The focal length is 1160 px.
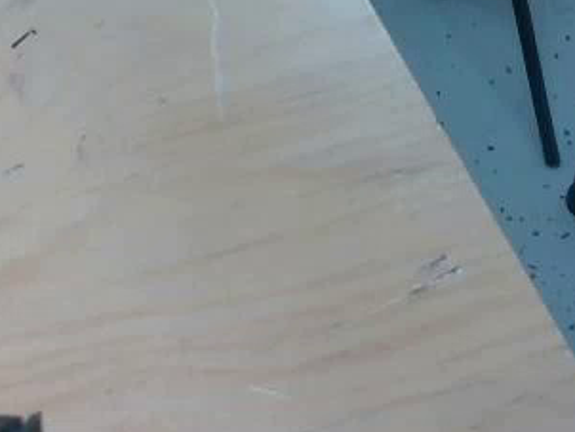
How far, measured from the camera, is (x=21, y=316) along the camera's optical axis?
0.32 metres

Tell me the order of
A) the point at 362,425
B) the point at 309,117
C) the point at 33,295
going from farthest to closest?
the point at 309,117 → the point at 33,295 → the point at 362,425

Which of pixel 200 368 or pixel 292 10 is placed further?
pixel 292 10

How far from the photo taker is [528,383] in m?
0.30

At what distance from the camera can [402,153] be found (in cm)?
34.6

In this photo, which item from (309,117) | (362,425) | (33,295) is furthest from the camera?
(309,117)

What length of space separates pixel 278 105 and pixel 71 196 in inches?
2.73

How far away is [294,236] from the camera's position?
33.2cm

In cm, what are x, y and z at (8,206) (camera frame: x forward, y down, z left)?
(34.6, -0.3, 8.3)

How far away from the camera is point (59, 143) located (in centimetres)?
35.8

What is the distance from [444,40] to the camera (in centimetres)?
134.4

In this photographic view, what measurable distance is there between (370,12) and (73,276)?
0.13 metres

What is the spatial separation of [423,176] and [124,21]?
0.380 feet

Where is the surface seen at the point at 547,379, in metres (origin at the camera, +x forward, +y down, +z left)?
(0.303, 0.043, -0.067)

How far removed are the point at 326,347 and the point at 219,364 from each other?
29 millimetres

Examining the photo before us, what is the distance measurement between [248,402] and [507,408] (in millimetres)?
67

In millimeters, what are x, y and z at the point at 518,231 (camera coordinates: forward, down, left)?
(1200, 16, -238)

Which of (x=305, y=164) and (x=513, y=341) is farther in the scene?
(x=305, y=164)

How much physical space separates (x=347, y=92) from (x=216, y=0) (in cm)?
5.9

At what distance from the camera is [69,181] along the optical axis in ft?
1.15

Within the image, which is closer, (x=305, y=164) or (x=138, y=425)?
(x=138, y=425)

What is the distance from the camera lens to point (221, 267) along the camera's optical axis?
1.078 ft

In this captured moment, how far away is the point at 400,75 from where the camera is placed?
1.193 feet
